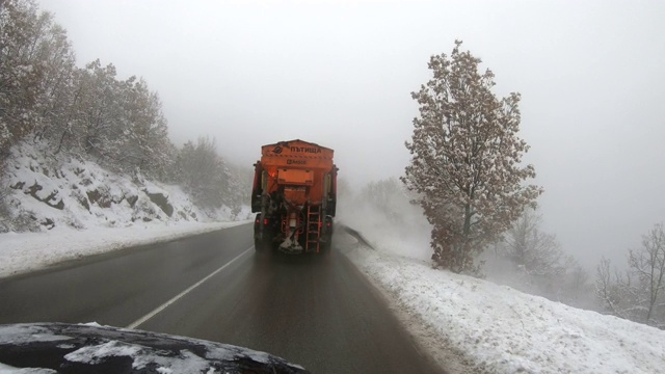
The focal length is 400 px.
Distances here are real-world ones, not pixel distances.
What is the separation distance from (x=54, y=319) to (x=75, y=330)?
3734 millimetres

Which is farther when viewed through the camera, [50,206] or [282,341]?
[50,206]

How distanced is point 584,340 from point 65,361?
6509mm

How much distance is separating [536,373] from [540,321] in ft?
7.95

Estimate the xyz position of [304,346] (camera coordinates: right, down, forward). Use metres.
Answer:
(-0.37, 2.11, 5.28)

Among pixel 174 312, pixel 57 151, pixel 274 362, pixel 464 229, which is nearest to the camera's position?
pixel 274 362

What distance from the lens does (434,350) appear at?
5512 mm

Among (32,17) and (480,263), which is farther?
(32,17)

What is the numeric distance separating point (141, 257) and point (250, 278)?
175 inches

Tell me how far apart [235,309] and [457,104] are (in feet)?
29.7

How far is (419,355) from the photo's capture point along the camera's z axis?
207 inches

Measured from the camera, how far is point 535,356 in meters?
5.08

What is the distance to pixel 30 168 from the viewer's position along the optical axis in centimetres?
1858

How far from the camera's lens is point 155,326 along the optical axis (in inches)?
221

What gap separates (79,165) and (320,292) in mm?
21052

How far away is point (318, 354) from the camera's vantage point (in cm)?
502

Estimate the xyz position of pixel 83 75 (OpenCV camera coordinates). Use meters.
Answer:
(-15.65, -7.02, 25.03)

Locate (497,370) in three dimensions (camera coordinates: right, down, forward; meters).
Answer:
(1.97, 2.20, 4.77)

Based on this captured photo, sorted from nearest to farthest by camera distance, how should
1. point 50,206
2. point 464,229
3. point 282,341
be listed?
point 282,341, point 464,229, point 50,206

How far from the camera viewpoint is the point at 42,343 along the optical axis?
7.49ft

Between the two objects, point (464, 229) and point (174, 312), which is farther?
point (464, 229)

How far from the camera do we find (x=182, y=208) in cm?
3562

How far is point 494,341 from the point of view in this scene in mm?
5559
